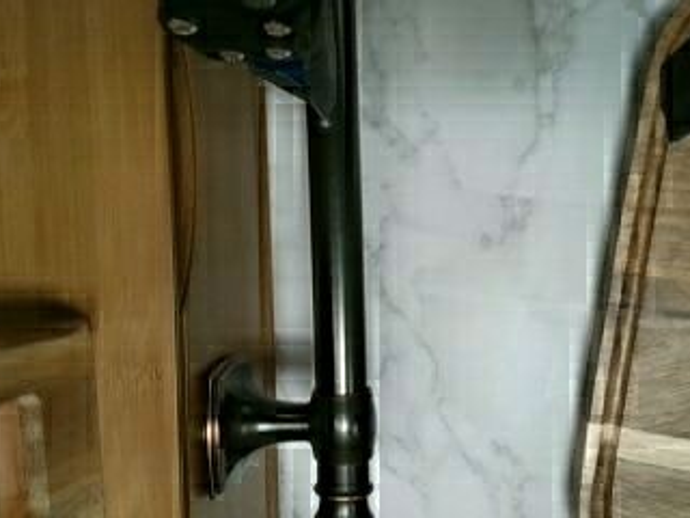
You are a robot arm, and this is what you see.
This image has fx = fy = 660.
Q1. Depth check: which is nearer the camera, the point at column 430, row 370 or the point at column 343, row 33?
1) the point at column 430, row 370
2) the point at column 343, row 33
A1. 2

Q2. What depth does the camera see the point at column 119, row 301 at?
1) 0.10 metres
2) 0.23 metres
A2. 2

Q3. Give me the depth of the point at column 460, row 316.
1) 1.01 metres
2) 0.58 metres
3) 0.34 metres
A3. 3

